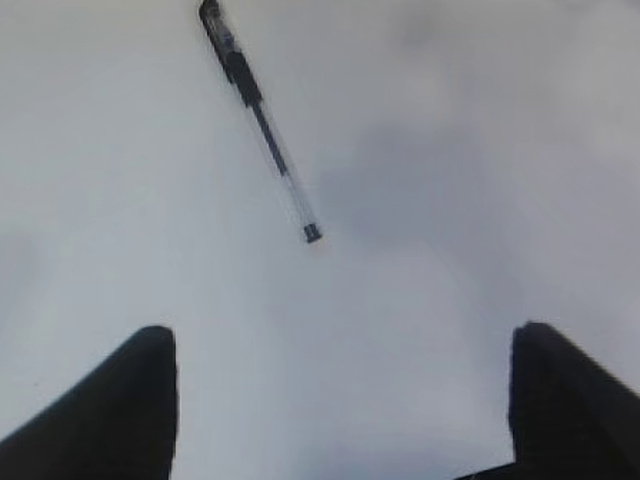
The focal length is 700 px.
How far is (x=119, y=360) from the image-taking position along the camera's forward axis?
0.345 ft

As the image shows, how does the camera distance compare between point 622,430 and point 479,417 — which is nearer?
point 622,430

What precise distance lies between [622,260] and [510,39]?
0.475ft

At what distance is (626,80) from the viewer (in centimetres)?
42.1

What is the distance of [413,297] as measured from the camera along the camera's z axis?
14.90 inches

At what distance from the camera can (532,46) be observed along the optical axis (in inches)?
16.38

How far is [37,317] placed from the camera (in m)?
0.351

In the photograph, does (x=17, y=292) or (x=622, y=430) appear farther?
(x=17, y=292)

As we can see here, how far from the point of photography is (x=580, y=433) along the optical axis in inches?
3.64

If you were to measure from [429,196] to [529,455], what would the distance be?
11.23 inches

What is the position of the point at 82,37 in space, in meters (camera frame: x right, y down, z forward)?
(-0.129, -0.110, 0.379)

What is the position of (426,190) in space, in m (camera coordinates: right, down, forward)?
(0.060, -0.028, 0.390)

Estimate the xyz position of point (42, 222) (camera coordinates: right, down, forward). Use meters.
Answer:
(-0.140, -0.009, 0.359)

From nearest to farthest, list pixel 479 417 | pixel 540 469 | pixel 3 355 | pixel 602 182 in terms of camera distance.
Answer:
pixel 540 469 → pixel 3 355 → pixel 479 417 → pixel 602 182

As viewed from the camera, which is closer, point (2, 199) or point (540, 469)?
point (540, 469)

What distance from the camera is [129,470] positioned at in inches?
3.90

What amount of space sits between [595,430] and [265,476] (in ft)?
0.940

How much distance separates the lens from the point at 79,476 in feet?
0.268

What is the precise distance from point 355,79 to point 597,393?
32.4 centimetres

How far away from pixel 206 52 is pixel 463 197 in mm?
166

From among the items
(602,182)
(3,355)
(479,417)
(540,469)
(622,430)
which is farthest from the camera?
(602,182)

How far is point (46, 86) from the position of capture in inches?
14.63

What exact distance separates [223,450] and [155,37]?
0.724ft
